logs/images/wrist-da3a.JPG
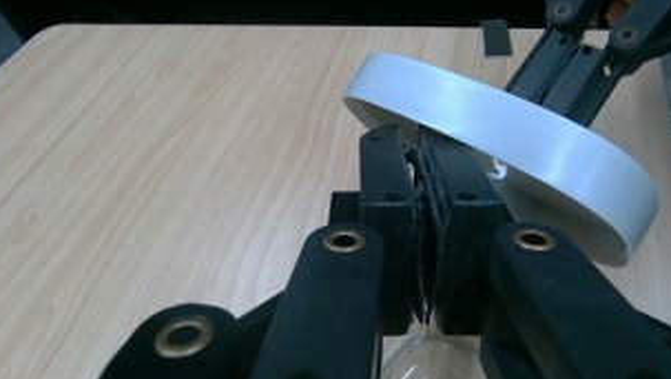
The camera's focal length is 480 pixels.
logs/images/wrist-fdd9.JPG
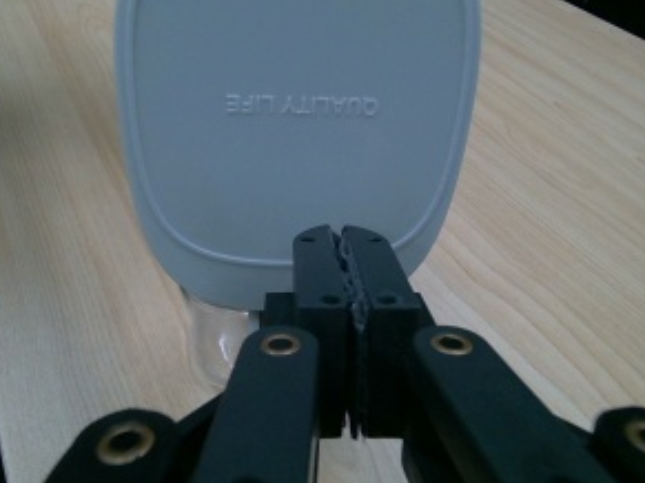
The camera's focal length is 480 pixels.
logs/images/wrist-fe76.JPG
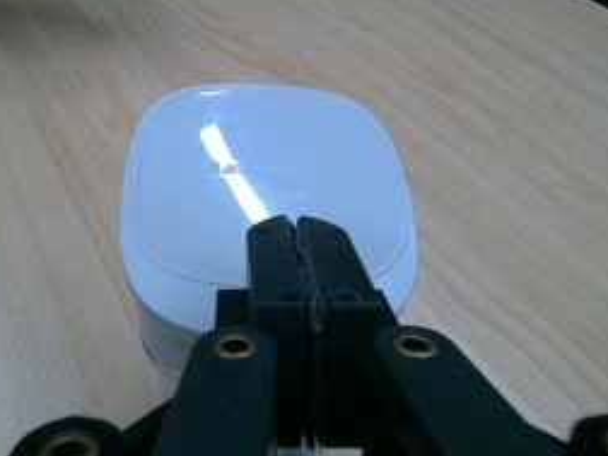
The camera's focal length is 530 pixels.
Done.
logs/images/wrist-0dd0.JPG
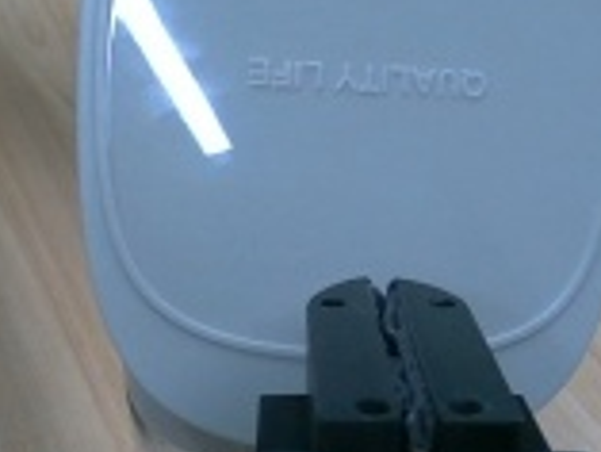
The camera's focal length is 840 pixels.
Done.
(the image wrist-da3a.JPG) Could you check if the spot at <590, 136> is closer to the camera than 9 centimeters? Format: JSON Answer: {"estimate": false}
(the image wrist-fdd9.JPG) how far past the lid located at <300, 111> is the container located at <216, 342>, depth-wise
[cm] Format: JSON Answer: {"estimate_cm": 11.0}
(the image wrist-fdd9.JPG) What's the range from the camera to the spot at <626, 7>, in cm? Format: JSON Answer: {"estimate_cm": 192.9}
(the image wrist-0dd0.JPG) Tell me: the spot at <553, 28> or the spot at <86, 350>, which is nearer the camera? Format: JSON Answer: {"estimate": "spot at <553, 28>"}
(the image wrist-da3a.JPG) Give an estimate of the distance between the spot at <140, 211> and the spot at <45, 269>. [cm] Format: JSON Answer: {"estimate_cm": 6.6}
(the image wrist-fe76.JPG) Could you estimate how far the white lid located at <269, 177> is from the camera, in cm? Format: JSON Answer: {"estimate_cm": 16.2}
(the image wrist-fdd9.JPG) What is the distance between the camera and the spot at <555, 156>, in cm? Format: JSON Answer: {"estimate_cm": 35.0}
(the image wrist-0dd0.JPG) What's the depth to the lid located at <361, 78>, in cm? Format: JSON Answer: {"estimate_cm": 13.0}
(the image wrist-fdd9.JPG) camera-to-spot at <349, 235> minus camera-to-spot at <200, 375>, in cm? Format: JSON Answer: {"estimate_cm": -9.4}
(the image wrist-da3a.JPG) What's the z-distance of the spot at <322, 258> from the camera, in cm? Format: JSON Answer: {"estimate_cm": 7.4}
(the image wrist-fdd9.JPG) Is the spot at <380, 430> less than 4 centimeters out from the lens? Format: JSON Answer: {"estimate": false}
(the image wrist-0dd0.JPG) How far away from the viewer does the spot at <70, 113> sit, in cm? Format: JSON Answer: {"estimate_cm": 34.0}
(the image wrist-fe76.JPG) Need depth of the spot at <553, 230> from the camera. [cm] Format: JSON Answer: {"estimate_cm": 31.4}
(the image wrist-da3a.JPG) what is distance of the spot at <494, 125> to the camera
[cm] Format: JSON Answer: {"estimate_cm": 12.9}
